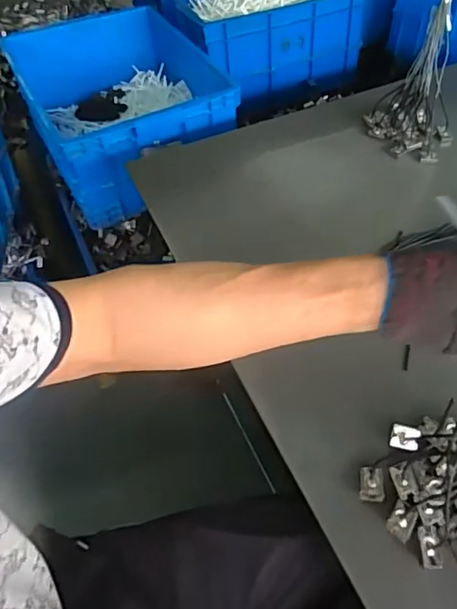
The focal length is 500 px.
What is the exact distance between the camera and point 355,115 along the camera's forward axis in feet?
3.420

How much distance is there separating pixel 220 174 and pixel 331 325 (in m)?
0.650

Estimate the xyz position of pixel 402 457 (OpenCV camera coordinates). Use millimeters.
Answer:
(213, 179, 635)

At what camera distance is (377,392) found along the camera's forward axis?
2.160ft

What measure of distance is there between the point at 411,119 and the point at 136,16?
828 mm

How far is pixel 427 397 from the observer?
0.646 metres

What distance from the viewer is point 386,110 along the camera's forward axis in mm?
966

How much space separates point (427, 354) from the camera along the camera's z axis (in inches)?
25.36

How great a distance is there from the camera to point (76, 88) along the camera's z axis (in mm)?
1414

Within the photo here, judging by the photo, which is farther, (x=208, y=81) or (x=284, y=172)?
(x=208, y=81)

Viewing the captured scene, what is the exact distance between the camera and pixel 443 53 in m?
0.775

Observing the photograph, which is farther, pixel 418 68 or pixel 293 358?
pixel 418 68

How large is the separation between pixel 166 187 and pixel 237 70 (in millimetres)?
562

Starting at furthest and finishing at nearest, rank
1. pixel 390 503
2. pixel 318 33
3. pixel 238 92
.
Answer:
pixel 318 33
pixel 238 92
pixel 390 503

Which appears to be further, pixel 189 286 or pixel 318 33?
pixel 318 33

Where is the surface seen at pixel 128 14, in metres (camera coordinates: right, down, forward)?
(-0.279, -0.795, 1.296)

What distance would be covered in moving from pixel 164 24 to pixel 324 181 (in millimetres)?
723

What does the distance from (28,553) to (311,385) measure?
13.68 inches

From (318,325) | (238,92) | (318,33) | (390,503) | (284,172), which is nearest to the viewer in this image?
(318,325)

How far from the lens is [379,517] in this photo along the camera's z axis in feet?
2.022

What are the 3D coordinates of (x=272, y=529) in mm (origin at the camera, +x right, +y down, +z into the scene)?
(58, 253, 657)

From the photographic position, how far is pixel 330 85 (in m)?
1.440

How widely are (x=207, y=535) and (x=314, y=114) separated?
0.831m
